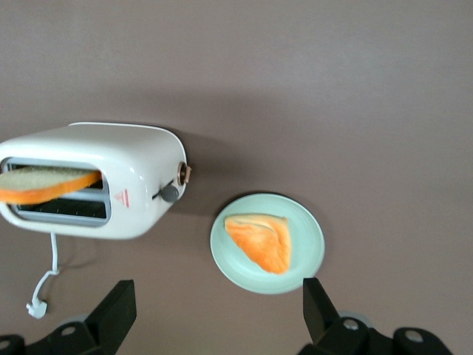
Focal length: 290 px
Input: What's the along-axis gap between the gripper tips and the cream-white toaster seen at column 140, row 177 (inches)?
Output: Approximately 7.5 in.
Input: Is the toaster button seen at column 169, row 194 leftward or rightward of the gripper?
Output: Left.
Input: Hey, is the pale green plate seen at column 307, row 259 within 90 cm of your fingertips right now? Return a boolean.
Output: True
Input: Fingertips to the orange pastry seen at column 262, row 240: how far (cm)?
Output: Approximately 32.3 cm.
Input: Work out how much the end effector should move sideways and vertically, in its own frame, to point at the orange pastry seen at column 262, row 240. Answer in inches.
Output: Right 1.8 in, then down 3.5 in.
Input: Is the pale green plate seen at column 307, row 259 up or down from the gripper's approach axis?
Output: Down.
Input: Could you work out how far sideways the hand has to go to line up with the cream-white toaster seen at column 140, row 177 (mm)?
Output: Left 111 mm.
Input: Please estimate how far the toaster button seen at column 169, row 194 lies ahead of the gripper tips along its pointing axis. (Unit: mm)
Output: Approximately 217 mm.
